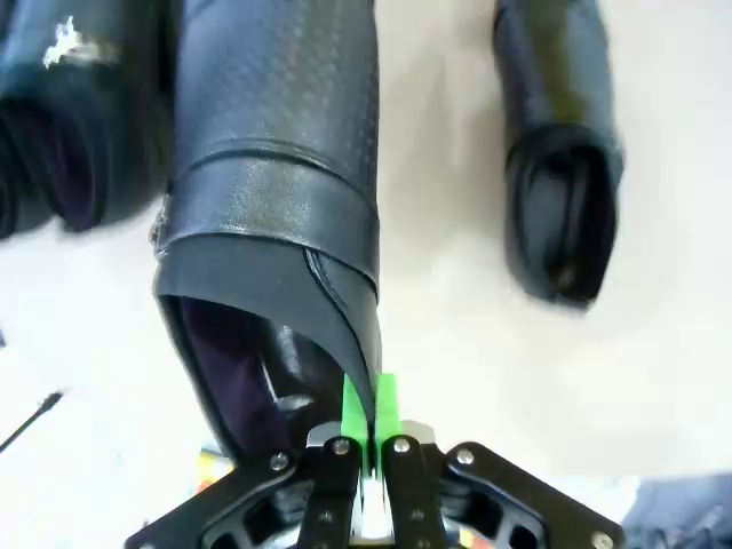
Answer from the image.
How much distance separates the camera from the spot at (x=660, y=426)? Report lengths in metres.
0.365m
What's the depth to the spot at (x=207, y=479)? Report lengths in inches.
25.9in
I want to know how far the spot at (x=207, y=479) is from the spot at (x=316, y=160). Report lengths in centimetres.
72.8cm
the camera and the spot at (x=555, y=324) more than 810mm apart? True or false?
False
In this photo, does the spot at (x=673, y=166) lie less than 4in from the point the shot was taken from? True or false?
False
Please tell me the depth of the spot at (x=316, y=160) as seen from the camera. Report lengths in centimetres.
10.5cm
